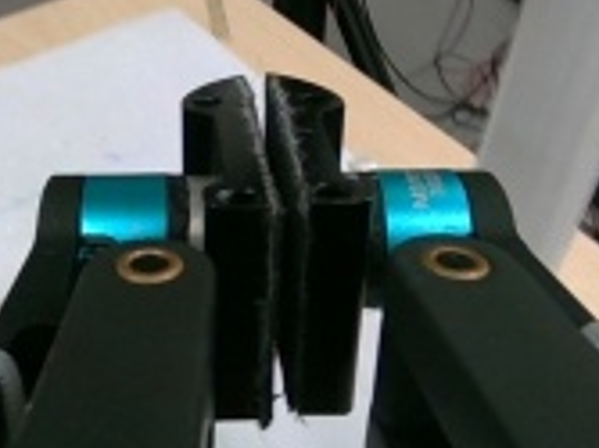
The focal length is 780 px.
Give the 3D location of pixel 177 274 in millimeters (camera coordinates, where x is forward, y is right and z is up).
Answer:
(75, -12, -5)

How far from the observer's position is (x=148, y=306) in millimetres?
70

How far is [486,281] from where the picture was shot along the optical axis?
7.9cm

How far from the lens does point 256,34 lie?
1.822 ft

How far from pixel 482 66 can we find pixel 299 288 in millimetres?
1686

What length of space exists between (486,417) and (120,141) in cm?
41.3

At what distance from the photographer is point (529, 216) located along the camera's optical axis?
14.2 centimetres

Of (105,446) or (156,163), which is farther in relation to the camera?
(156,163)

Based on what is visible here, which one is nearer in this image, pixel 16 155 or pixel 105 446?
pixel 105 446

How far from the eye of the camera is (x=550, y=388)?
0.216ft

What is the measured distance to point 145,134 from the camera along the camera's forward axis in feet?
1.503

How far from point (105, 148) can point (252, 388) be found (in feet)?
1.230

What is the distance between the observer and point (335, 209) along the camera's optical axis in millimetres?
89

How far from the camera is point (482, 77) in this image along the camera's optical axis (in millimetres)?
1670

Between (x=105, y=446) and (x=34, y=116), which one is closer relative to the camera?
(x=105, y=446)

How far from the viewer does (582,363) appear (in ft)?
0.225

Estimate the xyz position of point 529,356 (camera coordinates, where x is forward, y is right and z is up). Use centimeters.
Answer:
(6.9, 1.9, -1.1)

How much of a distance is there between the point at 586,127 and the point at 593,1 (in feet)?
0.069

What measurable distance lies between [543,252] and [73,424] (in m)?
0.108

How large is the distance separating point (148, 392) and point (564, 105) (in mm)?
91

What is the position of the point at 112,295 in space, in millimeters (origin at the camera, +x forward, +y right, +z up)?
(71, -17, -7)
